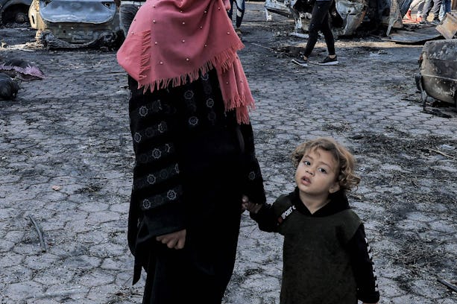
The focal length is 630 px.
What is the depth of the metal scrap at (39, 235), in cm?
432.8
